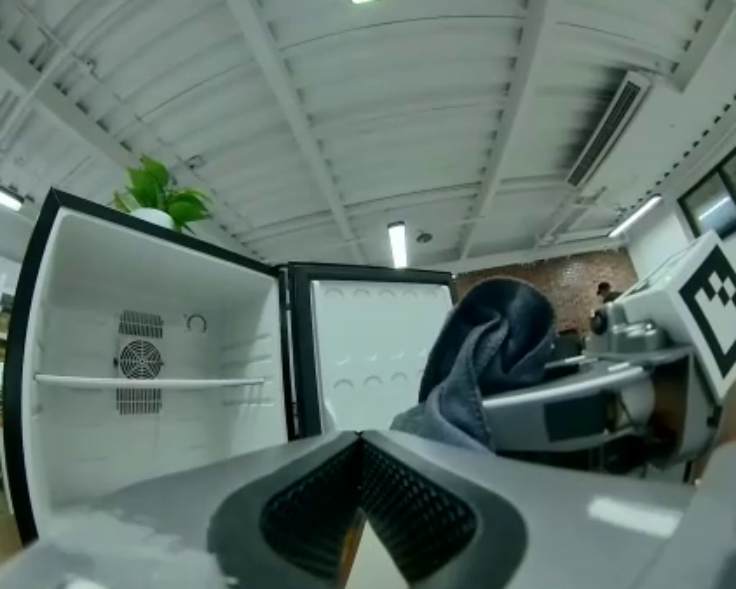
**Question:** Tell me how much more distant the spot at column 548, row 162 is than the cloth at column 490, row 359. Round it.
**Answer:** ~2.3 m

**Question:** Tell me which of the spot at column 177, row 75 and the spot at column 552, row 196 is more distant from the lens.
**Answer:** the spot at column 552, row 196

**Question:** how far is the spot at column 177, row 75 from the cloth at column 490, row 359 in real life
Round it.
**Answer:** ~2.3 m

